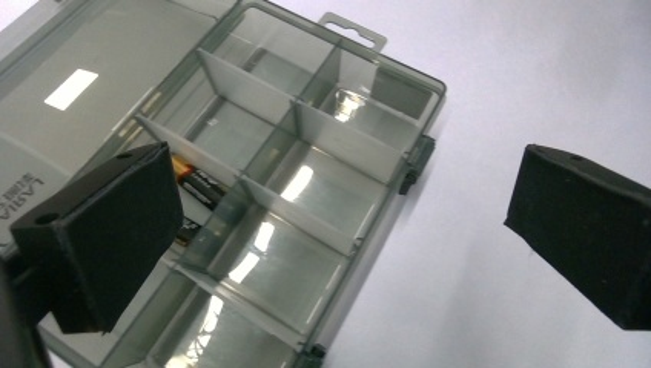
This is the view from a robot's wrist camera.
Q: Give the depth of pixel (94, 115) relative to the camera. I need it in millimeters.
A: 207 millimeters
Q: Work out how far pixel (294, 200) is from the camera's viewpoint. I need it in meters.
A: 0.193 meters
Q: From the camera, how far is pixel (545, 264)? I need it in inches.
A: 7.3 inches
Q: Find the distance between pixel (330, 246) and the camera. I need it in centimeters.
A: 18.0 centimeters
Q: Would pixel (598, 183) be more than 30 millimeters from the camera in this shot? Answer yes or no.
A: yes
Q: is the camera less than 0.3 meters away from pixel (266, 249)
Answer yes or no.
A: yes
